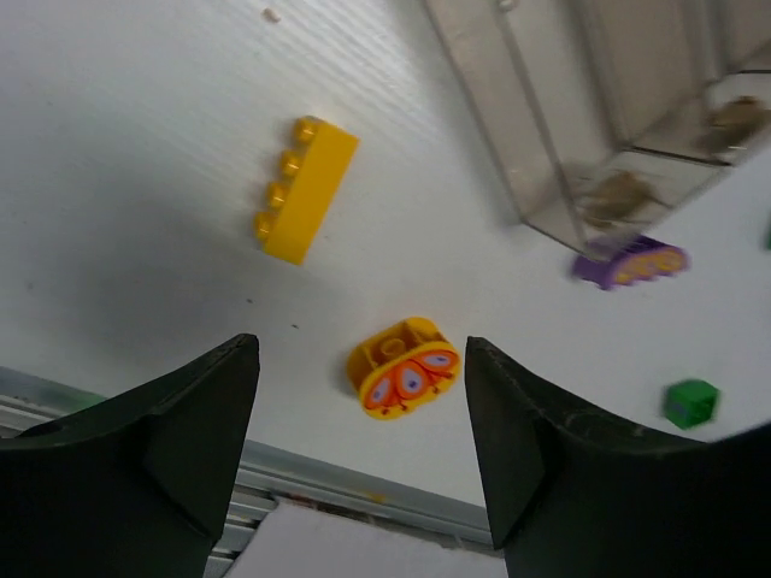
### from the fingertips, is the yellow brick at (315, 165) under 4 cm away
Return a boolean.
false

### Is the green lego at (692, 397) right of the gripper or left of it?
right

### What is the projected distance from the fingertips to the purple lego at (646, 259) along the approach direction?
11.6 cm

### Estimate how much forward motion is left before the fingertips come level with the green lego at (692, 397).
9.5 cm

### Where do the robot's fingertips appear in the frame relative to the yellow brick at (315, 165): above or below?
below

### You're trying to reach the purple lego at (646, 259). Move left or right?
right

